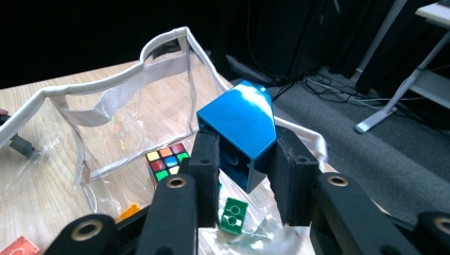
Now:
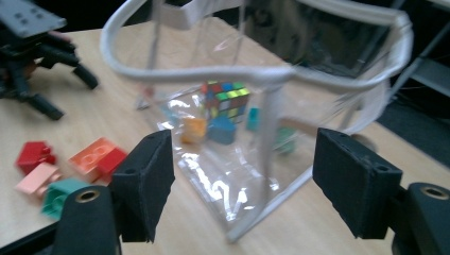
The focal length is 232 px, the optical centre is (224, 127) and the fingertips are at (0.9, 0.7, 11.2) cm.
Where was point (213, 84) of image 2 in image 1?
[154, 161]
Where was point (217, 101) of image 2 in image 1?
[156, 181]
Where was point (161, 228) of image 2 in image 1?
out of view
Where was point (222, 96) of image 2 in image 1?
[161, 175]
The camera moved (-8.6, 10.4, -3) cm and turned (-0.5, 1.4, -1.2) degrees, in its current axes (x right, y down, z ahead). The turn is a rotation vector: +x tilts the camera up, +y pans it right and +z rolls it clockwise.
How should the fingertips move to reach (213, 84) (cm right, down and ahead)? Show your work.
In image 1: (154, 161)
Lens distortion: small
Without the rotation = (154, 161) rotated by (0.5, -1.4, 1.2) degrees = (147, 158)
Shift in y = 158 - 84 = 74 px
Pixels from centre = 158 - 127 = 31 px
Depth = (focal length * move down - pixels from centre * move ahead) / shift = (232 * 10.4 - 31 * (-3)) / 74 = (2412.8 - (-93)) / 74 = 2505.8 / 74 = 33.9 cm
Right of the camera = (x - centre x) * depth / focal length = (213 - 224) * 33.9 / 232 = -1.6 cm
Down from the camera = (y - centre y) * depth / focal length = (84 - 127) * 33.9 / 232 = -6.3 cm
From the fingertips = (right, down, depth) - fingertips = (-1.6, -6.3, 33.9) - (0.9, 0.7, 11.2) = (-2.5, -7.0, 22.7) cm
Between the fingers? no
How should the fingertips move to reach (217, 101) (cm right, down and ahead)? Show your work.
In image 1: (156, 181)
Lens distortion: small
Without the rotation = (156, 181) rotated by (0.5, -1.4, 1.2) degrees = (149, 178)
Shift in y = 178 - 101 = 77 px
Pixels from centre = 178 - 127 = 51 px
Depth = (focal length * move down - pixels from centre * move ahead) / shift = (232 * 10.4 - 51 * (-3)) / 77 = (2412.8 - (-153)) / 77 = 2565.8 / 77 = 33.3 cm
Right of the camera = (x - centre x) * depth / focal length = (217 - 224) * 33.3 / 232 = -1.0 cm
Down from the camera = (y - centre y) * depth / focal length = (101 - 127) * 33.3 / 232 = -3.7 cm
From the fingertips = (right, down, depth) - fingertips = (-1.0, -3.7, 33.3) - (0.9, 0.7, 11.2) = (-1.9, -4.4, 22.1) cm
Between the fingers? no
